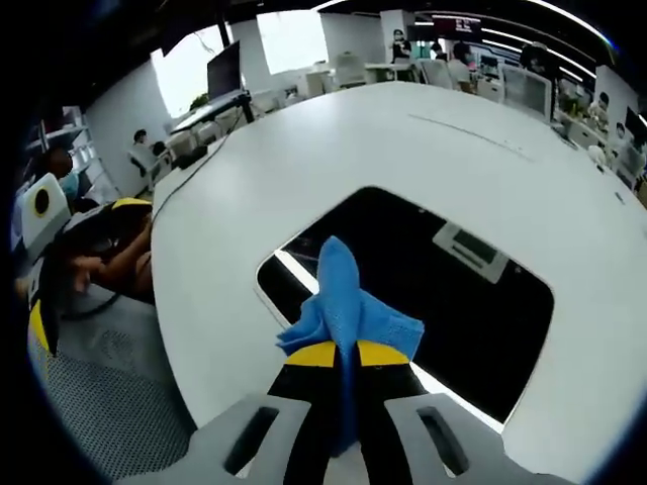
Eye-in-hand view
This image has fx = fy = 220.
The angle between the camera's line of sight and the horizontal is 47 degrees.
